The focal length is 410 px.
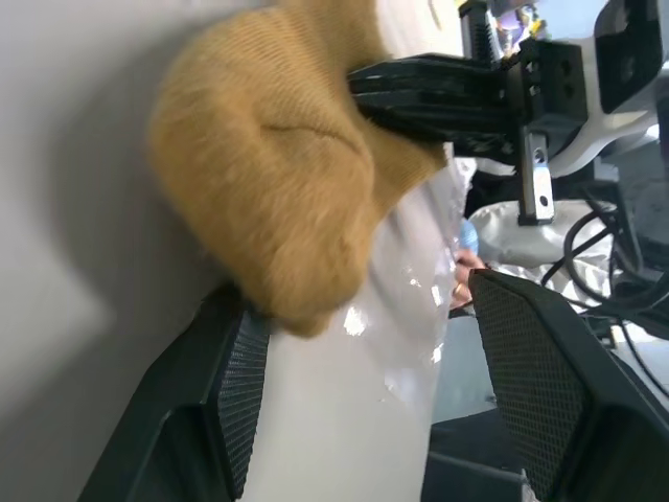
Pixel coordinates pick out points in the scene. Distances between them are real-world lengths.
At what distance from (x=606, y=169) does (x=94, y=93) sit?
218mm

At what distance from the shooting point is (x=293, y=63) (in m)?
0.108

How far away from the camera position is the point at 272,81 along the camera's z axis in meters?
0.092

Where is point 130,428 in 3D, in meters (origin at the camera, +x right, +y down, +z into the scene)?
(-0.030, 0.026, 0.061)

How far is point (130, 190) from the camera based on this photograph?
0.077 m

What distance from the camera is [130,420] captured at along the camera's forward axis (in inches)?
2.42

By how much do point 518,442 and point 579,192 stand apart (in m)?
0.178

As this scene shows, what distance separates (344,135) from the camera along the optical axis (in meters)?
0.106

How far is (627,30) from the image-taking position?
0.143 metres

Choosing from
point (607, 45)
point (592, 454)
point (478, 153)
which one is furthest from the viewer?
point (478, 153)

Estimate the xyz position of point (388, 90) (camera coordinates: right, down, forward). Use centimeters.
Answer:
(2.2, -6.3, 16.0)

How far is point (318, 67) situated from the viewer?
130mm

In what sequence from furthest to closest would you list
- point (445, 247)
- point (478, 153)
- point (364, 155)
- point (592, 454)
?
point (445, 247) → point (478, 153) → point (364, 155) → point (592, 454)

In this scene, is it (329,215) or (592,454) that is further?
(329,215)

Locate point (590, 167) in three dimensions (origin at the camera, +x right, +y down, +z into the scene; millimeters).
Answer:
(124, -41, 196)

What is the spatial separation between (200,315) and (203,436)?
2.1 centimetres

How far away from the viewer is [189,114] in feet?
0.250

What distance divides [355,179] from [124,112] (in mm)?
50

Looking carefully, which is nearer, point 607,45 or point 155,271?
point 155,271

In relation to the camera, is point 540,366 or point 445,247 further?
point 445,247

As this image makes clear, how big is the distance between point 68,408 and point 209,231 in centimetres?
3.6

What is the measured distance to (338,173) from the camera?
0.091 metres
